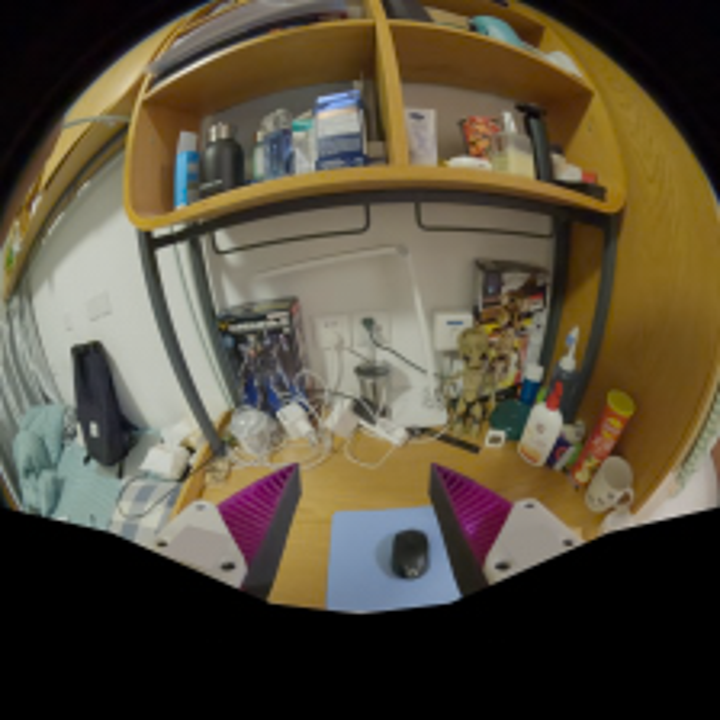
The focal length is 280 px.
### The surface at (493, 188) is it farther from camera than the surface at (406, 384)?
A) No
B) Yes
A

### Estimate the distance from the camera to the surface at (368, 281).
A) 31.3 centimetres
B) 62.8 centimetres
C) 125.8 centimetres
B

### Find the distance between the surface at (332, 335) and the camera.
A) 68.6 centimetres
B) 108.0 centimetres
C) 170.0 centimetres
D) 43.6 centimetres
A

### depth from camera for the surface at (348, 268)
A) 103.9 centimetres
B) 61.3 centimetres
B

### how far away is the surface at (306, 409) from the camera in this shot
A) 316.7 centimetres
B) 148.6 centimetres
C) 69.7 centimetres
C

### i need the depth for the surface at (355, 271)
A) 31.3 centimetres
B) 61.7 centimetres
B

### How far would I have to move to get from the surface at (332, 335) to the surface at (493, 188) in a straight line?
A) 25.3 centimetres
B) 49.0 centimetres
B

